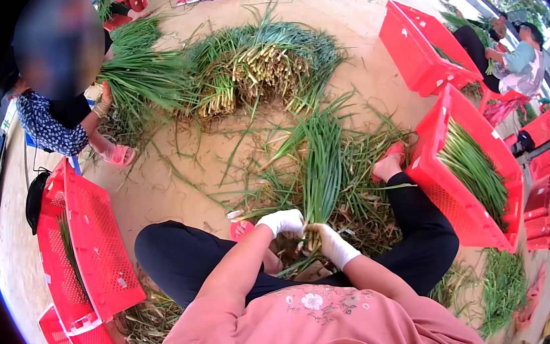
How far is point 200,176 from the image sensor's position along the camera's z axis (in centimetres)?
74.4

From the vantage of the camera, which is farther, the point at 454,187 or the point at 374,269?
the point at 454,187

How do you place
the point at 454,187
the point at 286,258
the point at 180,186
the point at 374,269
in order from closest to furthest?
the point at 374,269 < the point at 454,187 < the point at 286,258 < the point at 180,186

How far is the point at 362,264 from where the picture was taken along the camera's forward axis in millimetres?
389

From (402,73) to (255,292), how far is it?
123.2cm

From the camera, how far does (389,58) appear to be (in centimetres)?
94.9

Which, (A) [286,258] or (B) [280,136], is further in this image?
(B) [280,136]

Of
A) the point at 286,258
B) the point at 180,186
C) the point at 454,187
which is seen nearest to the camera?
the point at 454,187

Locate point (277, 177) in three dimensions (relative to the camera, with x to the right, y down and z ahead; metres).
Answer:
(0.008, 0.021, 0.730)

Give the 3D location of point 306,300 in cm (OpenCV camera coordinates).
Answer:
(4.3, 18.8, 25.4)

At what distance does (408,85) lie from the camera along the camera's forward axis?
870 millimetres

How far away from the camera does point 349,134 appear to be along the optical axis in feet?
2.556

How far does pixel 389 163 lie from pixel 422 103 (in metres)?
0.553

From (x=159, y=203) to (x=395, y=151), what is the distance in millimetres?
968

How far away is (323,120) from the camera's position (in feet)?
2.576

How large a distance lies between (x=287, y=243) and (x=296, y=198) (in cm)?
16.0

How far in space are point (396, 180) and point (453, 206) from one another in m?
0.249

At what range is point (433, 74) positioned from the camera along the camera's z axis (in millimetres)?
689

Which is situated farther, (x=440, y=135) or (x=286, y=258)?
(x=286, y=258)

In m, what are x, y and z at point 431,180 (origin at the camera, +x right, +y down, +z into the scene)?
(0.478, 0.021, 0.487)

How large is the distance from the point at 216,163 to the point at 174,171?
182 millimetres

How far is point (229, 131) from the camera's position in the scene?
0.800m

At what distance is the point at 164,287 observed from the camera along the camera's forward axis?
362mm
